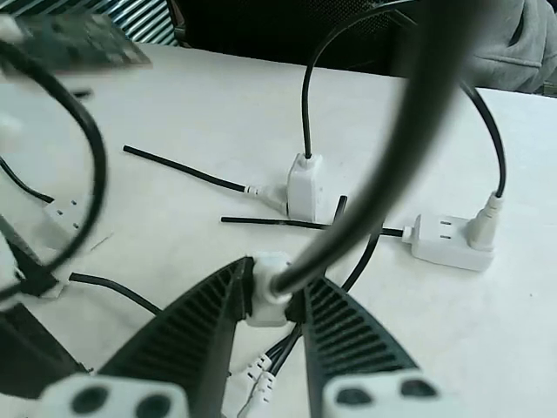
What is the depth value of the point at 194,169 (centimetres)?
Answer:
34 centimetres
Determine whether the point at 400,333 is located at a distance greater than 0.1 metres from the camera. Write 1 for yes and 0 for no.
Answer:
1
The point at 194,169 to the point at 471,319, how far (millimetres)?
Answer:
233 millimetres
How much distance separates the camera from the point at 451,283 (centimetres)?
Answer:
26 centimetres
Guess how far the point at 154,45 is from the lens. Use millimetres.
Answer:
491 millimetres
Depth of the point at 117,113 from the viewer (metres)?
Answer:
0.41 metres
